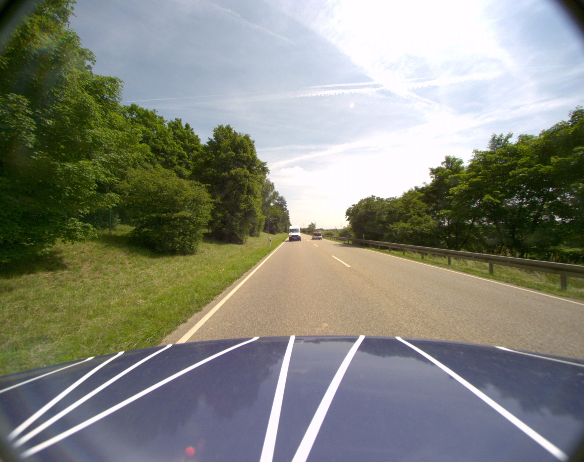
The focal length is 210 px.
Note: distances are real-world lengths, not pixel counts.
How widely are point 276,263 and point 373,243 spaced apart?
36.9 ft

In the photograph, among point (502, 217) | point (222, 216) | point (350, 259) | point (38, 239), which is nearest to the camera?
point (38, 239)

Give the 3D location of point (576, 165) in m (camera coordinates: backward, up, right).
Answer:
(-10.79, 3.54, 14.89)

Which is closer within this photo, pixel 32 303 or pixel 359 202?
pixel 32 303

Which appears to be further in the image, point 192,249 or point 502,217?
point 502,217

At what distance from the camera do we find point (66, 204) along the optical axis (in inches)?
282

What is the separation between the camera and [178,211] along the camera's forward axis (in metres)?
12.0

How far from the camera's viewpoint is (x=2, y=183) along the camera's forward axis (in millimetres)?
5578

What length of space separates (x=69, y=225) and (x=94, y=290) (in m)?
2.68

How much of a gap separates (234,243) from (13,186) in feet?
61.3

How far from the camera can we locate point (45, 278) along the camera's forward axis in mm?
6714

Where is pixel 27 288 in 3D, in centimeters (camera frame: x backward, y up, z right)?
(-574, -154, -743)

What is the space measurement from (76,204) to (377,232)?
67.5 ft

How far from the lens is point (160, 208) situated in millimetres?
11792

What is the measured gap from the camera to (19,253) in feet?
20.2

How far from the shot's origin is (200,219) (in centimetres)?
1413

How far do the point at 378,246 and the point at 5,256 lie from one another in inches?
866

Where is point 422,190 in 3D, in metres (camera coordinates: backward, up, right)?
(-25.79, 5.31, 16.22)

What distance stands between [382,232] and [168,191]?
60.0ft

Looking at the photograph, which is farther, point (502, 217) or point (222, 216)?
point (222, 216)

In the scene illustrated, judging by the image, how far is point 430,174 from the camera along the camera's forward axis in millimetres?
24753

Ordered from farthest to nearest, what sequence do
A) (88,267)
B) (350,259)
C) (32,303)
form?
1. (350,259)
2. (88,267)
3. (32,303)

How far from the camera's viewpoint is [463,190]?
54.4 ft
